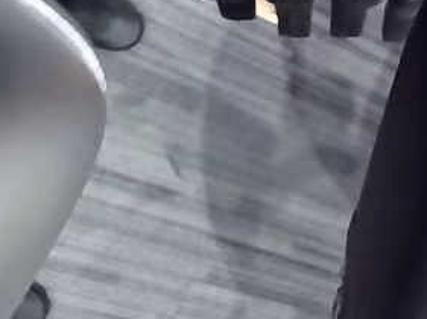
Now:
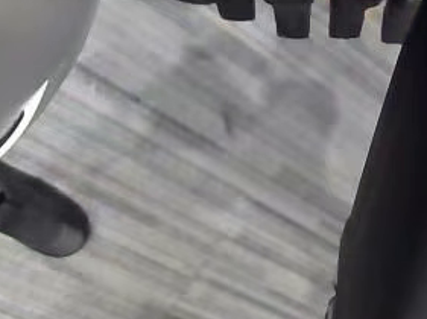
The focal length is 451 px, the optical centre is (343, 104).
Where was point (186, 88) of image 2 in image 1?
[123, 139]
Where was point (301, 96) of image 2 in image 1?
[247, 124]
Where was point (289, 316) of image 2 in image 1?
out of view
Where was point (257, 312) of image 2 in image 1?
out of view
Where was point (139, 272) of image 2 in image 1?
out of view
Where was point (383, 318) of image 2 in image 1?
on the gripper
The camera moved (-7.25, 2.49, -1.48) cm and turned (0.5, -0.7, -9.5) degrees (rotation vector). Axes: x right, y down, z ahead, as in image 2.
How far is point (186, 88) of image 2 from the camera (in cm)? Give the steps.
Match in image 1: (123, 139)
Lens distortion: small
Without the rotation = (123, 139) rotated by (-0.5, 0.7, 9.5) degrees = (127, 107)
Parallax in x = 127 - 186 = -59 px
Pixels from centre = 127 - 343 = -216 px
Depth = (focal length * move right - pixels from centre * move ahead) / parallax = (451 * (-7.25) - (-216) * (-1.48)) / (-59) = (-3269.75 - 319.68) / (-59) = -3589.43 / (-59) = 60.8 cm
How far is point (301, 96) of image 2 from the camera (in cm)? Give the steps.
Match in image 1: (247, 124)
Lens distortion: small
Without the rotation = (247, 124) rotated by (-0.5, 0.7, 9.5) degrees = (250, 112)
Parallax in x = 250 - 301 = -51 px
Pixels from centre = 250 - 343 = -93 px
Depth = (focal length * move right - pixels from centre * move ahead) / parallax = (451 * (-7.25) - (-93) * (-1.48)) / (-51) = (-3269.75 - 137.64) / (-51) = -3407.39 / (-51) = 66.8 cm
